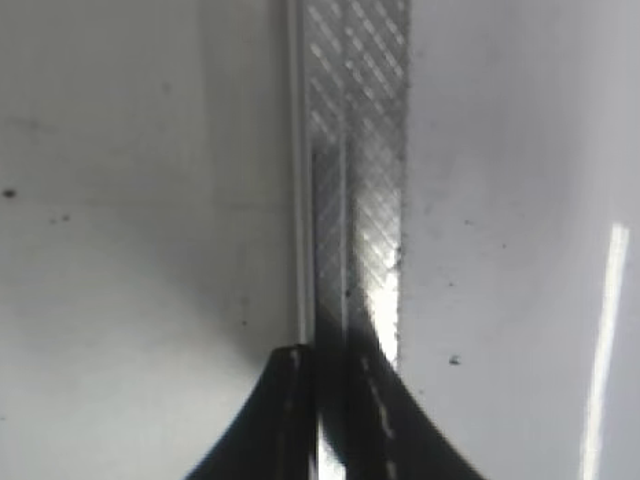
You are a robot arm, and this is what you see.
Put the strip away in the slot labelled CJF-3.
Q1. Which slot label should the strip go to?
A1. Slot CJF-3

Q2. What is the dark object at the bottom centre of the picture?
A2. Dark gripper fingers

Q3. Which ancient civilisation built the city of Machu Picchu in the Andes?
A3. The Inca civilisation built Machu Picchu.

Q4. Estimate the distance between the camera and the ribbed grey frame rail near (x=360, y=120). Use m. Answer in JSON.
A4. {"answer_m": 0.100}

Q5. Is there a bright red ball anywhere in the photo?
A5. No, there is no red ball in the photo.

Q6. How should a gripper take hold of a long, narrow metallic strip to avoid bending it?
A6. Gently, near its middle

